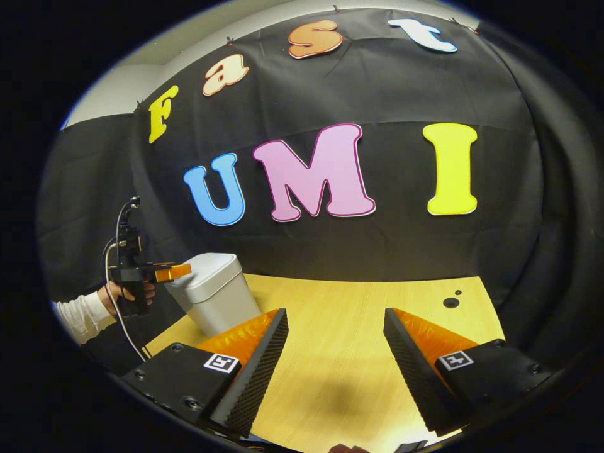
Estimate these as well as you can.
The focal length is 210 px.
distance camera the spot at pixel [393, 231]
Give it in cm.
Approx. 54.1 centimeters
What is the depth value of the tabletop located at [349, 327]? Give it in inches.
Approx. 19.1 inches
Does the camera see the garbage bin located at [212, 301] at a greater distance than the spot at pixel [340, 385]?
Yes
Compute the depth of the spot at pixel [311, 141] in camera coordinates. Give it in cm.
Approx. 52.0 centimeters
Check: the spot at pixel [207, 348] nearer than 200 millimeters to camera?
Yes
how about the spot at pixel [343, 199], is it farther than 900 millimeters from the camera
No
